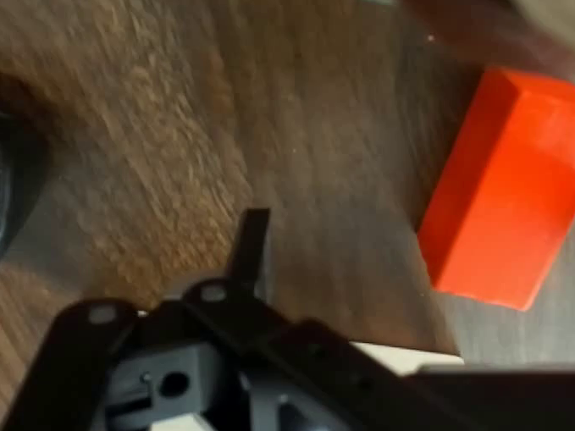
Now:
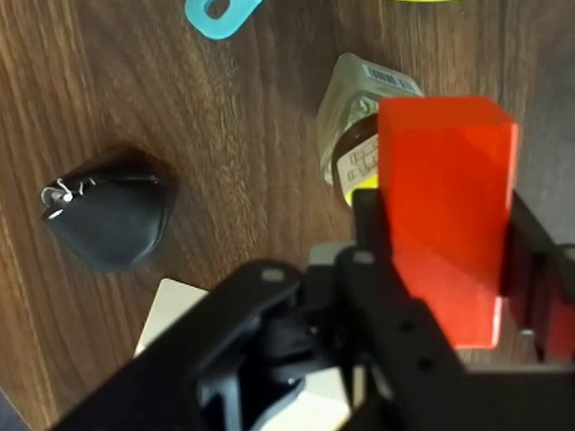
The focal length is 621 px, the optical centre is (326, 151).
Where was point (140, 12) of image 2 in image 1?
out of view
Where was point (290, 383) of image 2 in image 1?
on the gripper
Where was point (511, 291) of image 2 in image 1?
on the gripper
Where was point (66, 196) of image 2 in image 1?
out of view
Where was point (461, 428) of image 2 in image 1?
on the gripper
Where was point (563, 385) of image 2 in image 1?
on the gripper
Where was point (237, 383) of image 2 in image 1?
on the gripper
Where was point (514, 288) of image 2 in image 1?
on the gripper
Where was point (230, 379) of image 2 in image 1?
on the gripper
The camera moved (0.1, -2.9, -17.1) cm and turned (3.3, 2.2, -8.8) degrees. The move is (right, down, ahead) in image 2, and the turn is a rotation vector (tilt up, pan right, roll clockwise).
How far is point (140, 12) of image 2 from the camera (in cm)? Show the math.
In image 1: out of view, so can't triangulate
Depth by eye ≈ 31.1 cm
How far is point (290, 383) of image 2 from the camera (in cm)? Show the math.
In image 1: it moves with the camera, so can't triangulate
Depth by eye ≈ 12.2 cm
